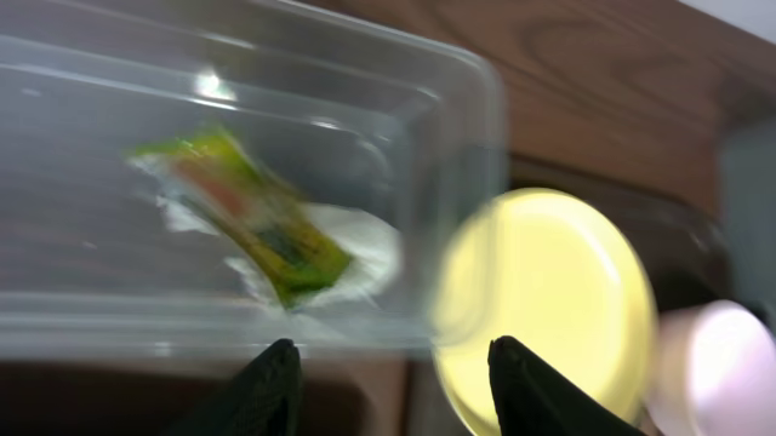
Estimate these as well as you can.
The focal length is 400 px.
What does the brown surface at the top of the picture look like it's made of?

It looks like brown wood with a visible grain.

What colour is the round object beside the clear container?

The round object is pale yellow.

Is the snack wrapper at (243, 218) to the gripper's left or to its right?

left

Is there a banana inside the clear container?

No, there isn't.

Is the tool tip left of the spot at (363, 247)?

nope

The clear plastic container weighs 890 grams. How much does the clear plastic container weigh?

890 grams.

